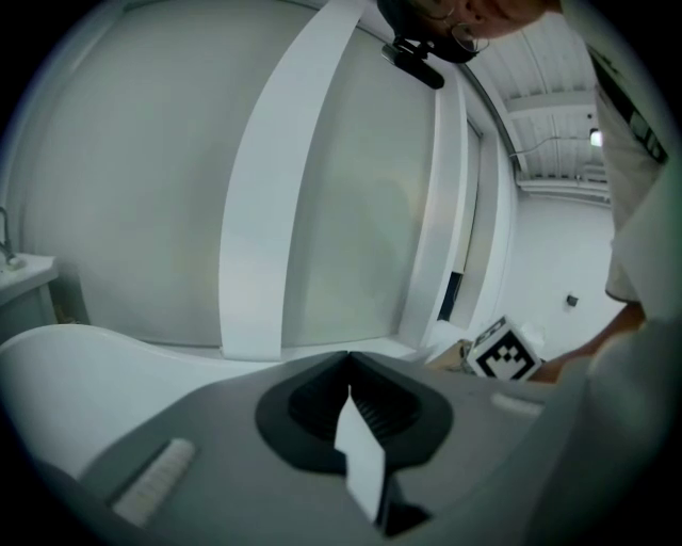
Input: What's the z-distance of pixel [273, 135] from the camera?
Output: ~367 mm
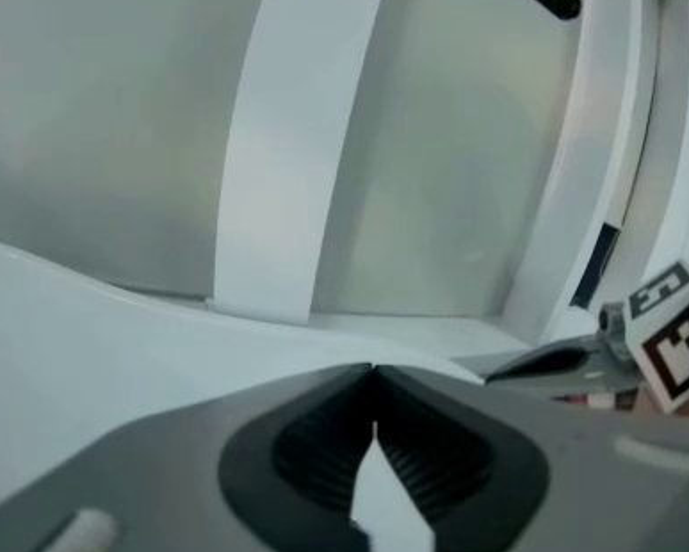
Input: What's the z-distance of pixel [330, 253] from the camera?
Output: ~735 mm
